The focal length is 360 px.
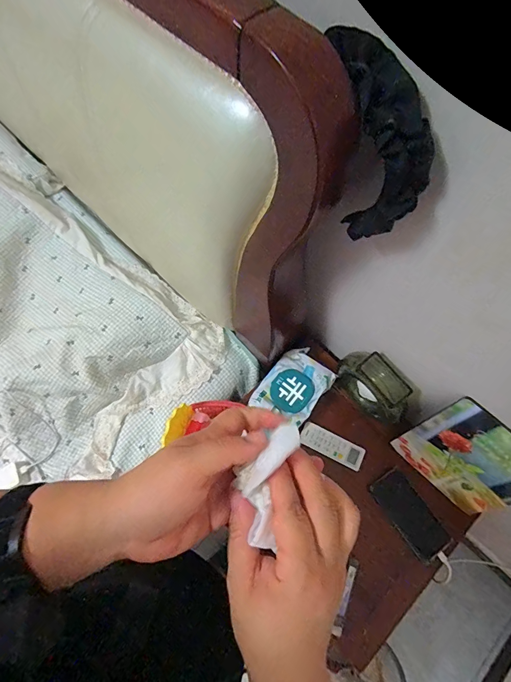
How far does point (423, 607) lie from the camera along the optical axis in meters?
1.24

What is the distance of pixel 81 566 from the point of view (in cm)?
23.3

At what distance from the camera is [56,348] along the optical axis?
75.6 centimetres

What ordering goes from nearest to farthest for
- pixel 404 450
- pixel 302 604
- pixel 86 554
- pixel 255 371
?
pixel 302 604 < pixel 86 554 < pixel 404 450 < pixel 255 371

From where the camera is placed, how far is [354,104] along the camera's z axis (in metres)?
0.30

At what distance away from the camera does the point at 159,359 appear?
798mm

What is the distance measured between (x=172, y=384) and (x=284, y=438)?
60.2 cm

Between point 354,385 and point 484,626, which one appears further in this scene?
point 484,626

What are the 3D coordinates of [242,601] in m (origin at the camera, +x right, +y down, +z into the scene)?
(-0.008, 0.163, 0.226)

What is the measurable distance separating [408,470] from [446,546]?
154 mm

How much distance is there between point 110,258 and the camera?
878mm

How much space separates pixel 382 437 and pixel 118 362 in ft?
1.90

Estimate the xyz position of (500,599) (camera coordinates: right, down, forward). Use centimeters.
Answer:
(80.4, 84.7, 118.2)

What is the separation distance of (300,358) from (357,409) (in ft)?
0.55

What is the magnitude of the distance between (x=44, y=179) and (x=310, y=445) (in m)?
0.96

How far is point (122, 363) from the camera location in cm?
76.2

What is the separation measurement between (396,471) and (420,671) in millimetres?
908

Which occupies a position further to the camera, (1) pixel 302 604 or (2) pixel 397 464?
(2) pixel 397 464

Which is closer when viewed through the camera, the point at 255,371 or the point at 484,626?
the point at 255,371

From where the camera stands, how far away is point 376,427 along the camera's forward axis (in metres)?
0.77

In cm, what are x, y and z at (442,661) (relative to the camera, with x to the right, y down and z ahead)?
(60.1, 102.8, 115.6)

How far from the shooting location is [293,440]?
0.23 m

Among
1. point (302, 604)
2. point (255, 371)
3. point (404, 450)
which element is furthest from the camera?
point (255, 371)
